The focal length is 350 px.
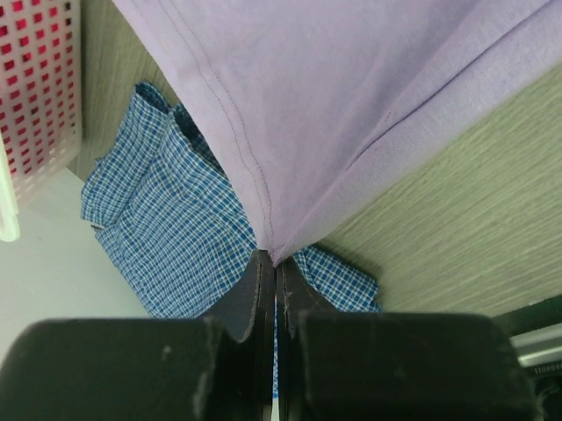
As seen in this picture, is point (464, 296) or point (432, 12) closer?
point (432, 12)

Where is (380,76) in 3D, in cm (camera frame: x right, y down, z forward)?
(5.2, -7.1, 18.0)

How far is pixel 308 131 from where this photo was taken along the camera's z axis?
206 mm

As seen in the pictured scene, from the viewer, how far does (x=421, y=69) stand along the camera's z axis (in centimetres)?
16.9

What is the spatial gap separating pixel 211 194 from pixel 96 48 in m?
0.154

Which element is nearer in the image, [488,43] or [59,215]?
[488,43]

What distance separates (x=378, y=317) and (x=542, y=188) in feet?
0.657

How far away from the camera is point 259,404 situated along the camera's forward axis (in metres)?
0.069

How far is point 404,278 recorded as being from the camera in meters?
0.261

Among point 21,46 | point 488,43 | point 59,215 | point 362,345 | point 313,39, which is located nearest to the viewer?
point 362,345

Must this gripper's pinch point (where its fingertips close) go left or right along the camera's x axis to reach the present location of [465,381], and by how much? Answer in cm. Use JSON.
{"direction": "right", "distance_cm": 2.0}

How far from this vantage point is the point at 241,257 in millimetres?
270

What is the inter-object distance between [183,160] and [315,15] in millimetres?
118

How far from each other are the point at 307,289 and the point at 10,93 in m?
0.237

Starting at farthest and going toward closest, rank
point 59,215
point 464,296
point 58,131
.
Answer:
point 59,215 → point 58,131 → point 464,296

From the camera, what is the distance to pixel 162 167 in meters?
0.262

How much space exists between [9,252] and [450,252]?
0.438 m

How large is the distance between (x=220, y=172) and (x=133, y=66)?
0.385 feet

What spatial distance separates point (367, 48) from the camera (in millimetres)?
178

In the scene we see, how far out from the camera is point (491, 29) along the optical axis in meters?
0.148

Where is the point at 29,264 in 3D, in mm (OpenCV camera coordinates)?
(-279, 58, 377)

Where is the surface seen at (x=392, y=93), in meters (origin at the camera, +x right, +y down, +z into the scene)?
(0.057, -0.062, 0.179)

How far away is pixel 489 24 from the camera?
5.84 inches

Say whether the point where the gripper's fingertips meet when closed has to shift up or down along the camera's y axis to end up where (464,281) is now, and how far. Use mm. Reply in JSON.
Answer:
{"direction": "down", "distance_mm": 30}

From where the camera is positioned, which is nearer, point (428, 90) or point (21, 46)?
point (428, 90)

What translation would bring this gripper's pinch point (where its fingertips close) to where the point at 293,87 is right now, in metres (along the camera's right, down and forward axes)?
(0.010, -0.092, 0.053)

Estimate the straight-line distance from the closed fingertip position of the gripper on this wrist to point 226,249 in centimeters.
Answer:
13.2
